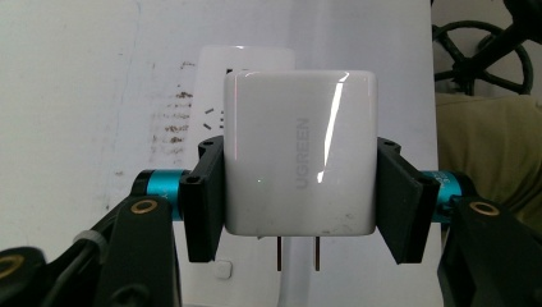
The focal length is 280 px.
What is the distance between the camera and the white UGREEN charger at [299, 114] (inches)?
roughly 3.5 inches
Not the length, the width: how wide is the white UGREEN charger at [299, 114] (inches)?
roughly 1.9 inches
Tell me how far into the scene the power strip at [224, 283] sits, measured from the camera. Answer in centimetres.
roughly 20.5 centimetres
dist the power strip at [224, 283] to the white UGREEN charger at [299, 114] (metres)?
roughly 0.165 metres
